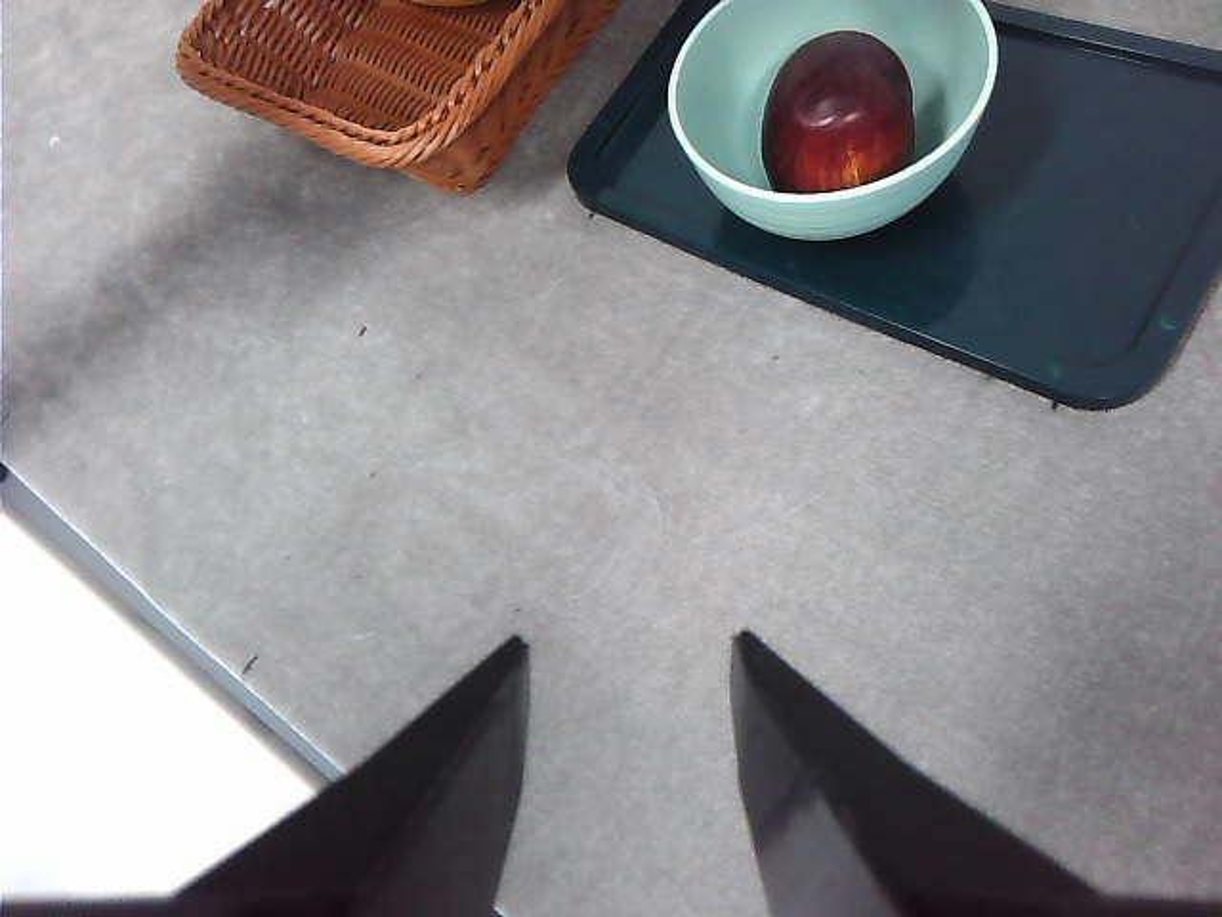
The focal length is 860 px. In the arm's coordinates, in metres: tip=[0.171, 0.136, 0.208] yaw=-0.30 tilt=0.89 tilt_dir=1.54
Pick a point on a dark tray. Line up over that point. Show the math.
Dark tray: at (1058, 266)
Spot straight below the gripper: (801, 800)
Offset right in the image ≈ 0.113 m
Offset up in the image ≈ 0.186 m
Image right, in the arm's axes = (cos(yaw), sin(yaw)) = (cos(-0.30), sin(-0.30)) = (0.955, -0.296)
Image up, in the arm's axes = (-sin(yaw), cos(yaw)) = (0.296, 0.955)
Move = offset right * image right + offset up * image up = 0.113 * (0.955, -0.296) + 0.186 * (0.296, 0.955) = (0.163, 0.144) m
Target = tip + move = (0.171, 0.136) + (0.163, 0.144) = (0.334, 0.280) m
Length of the move = sqrt(0.163^2 + 0.144^2) = 0.217 m
Already lined up (within 0.02 m)? 0.217 >= 0.02, so no
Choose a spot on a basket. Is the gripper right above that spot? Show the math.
Basket: at (409, 86)
Spot straight below the gripper: (801, 800)
Offset right in the image ≈ -0.172 m
Offset up in the image ≈ 0.354 m
Image right, in the arm's axes = (cos(yaw), sin(yaw)) = (cos(-0.30), sin(-0.30)) = (0.955, -0.296)
Image up, in the arm's axes = (-sin(yaw), cos(yaw)) = (0.296, 0.955)
Move = offset right * image right + offset up * image up = -0.172 * (0.955, -0.296) + 0.354 * (0.296, 0.955) = (-0.059, 0.389) m
Target = tip + move = (0.171, 0.136) + (-0.059, 0.389) = (0.112, 0.525) m
Length of the move = sqrt((-0.059)^2 + 0.389^2) = 0.393 m
Lined up (within 0.02 m)? 0.393 >= 0.02, so no
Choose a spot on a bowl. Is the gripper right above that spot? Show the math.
Bowl: at (944, 39)
Spot straight below the gripper: (801, 800)
Offset right in the image ≈ 0.084 m
Offset up in the image ≈ 0.272 m
Image right, in the arm's axes = (cos(yaw), sin(yaw)) = (cos(-0.30), sin(-0.30)) = (0.955, -0.296)
Image up, in the arm's axes = (-sin(yaw), cos(yaw)) = (0.296, 0.955)
Move = offset right * image right + offset up * image up = 0.084 * (0.955, -0.296) + 0.272 * (0.296, 0.955) = (0.161, 0.235) m
Target = tip + move = (0.171, 0.136) + (0.161, 0.235) = (0.332, 0.371) m
Length of the move = sqrt(0.161^2 + 0.235^2) = 0.285 m
Lined up (within 0.02 m)? 0.285 >= 0.02, so no
